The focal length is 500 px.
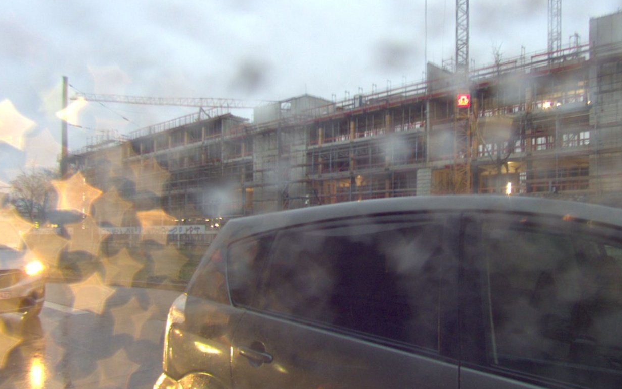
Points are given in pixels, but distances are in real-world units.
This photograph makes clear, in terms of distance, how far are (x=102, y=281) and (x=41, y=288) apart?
226 inches

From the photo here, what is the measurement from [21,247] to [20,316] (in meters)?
1.07

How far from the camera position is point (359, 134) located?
2360 inches

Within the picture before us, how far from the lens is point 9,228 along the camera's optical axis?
26.6 ft

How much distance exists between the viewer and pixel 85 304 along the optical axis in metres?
10.2

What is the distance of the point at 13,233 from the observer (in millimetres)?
8154

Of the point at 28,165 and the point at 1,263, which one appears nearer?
the point at 1,263

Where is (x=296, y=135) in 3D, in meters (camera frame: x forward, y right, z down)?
(67.99, -1.82, -7.70)

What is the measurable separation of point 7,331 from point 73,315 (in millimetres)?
1036

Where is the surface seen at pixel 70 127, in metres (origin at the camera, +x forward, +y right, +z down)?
(28.63, -13.04, -3.54)

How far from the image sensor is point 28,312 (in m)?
8.02

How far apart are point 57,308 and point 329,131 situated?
200ft

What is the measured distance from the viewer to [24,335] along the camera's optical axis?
7.91 m

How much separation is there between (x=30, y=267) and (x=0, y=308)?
3.00 ft

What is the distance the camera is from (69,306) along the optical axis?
9967 mm

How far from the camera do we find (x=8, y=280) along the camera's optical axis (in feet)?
26.3

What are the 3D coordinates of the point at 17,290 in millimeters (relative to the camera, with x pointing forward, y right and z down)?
(8049, -4530, 1463)

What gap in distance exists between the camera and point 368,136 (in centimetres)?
6483

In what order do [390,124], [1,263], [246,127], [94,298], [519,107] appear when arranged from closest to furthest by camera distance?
[1,263]
[519,107]
[94,298]
[390,124]
[246,127]

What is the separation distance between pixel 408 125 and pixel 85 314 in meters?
49.1

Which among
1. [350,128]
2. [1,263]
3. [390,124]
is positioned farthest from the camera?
[350,128]

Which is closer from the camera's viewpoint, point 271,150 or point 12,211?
point 12,211
